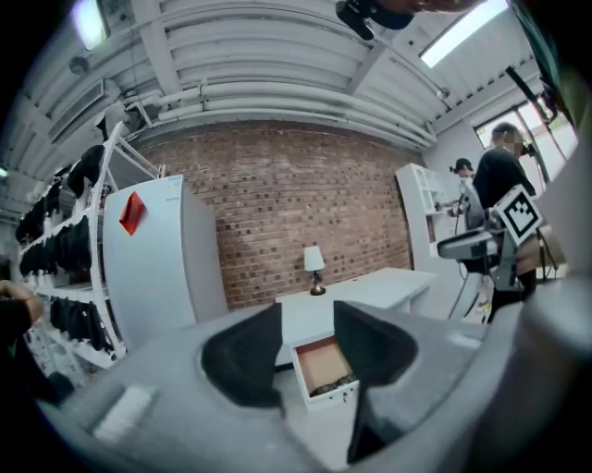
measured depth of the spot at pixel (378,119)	56.4 inches
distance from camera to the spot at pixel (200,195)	42.2 inches
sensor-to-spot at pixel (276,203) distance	49.1 inches
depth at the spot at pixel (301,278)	47.2 inches
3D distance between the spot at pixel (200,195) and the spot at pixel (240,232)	19.8 inches
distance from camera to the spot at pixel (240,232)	44.4 inches
